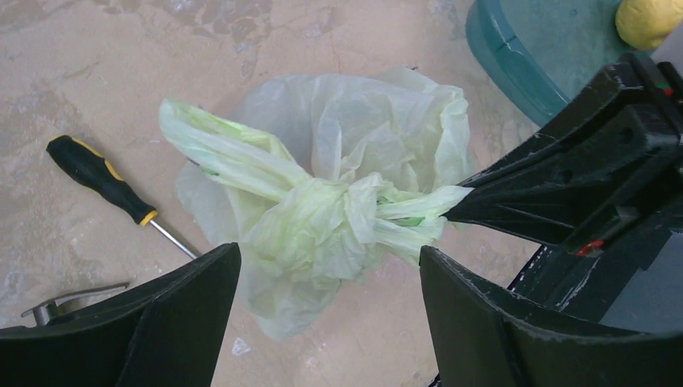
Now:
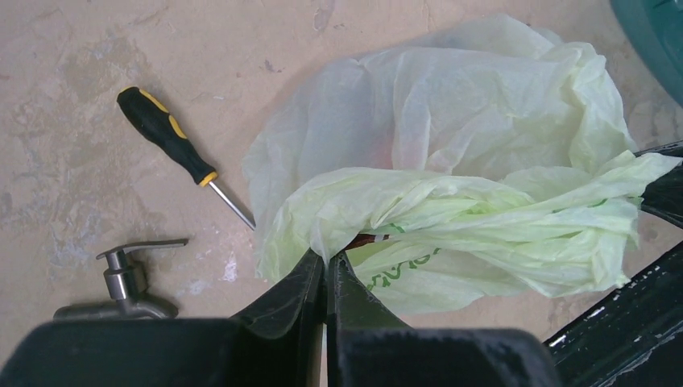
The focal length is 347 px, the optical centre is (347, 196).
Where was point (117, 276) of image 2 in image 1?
hidden
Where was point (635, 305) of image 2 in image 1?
[537, 282]
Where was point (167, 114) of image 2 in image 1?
[102, 159]
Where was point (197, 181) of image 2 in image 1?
[138, 221]
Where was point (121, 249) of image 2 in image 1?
[52, 302]
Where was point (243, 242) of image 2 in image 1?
hidden
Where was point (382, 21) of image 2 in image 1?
[300, 68]
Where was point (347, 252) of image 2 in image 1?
moved
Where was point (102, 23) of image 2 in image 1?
[26, 78]
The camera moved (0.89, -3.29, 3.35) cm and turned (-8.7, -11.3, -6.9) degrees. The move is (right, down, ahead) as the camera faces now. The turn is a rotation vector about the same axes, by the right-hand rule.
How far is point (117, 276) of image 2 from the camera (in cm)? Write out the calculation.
Match in image 1: hidden, so can't triangulate
Estimated depth: about 29.9 cm
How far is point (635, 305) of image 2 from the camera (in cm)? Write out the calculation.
Match in image 1: (537, 282)
Lens distortion: small
Without the rotation = (537, 282) rotated by (8.7, 11.3, 6.9) degrees = (619, 264)
Parallax in y = 264 - 305 = -41 px
Pixels from centre = 264 - 196 = 68 px
Depth = (focal length * move down - pixels from centre * move ahead) / parallax = (347 * (-3.29) - 68 * 3.35) / (-41) = (-1141.63 - 227.8) / (-41) = -1369.43 / (-41) = 33.4 cm
